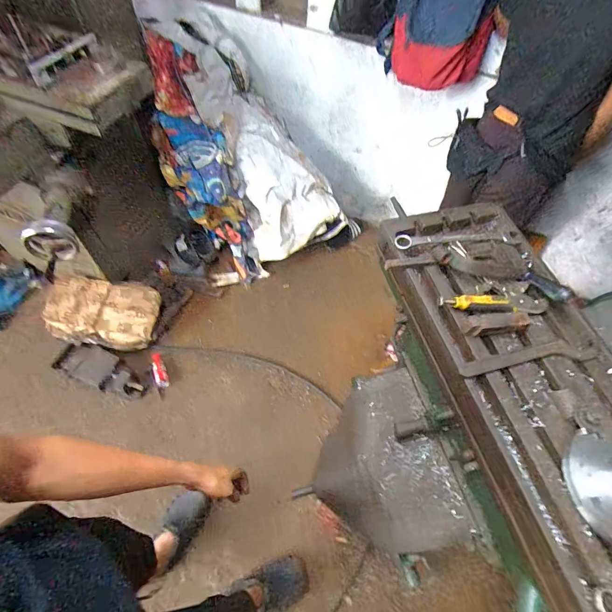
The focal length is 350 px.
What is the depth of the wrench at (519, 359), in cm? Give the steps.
Edge pixels: (458, 369), (595, 349)
Actual size across the line of sight ~ 22.0 cm
Size in pixels = sqrt((595 - 458)**2 + (369 - 349)**2) = 138 px
Depth = focal length * actual size / size in pixels = 350 * 22.0 / 138 = 55.8 cm
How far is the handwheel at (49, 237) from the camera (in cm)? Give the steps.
Edge pixels: (20, 239), (78, 239)
Actual size across the line of sight ~ 16.6 cm
Size in pixels = 78 - 20 = 58 px
Depth = focal length * actual size / size in pixels = 350 * 16.6 / 58 = 100.2 cm
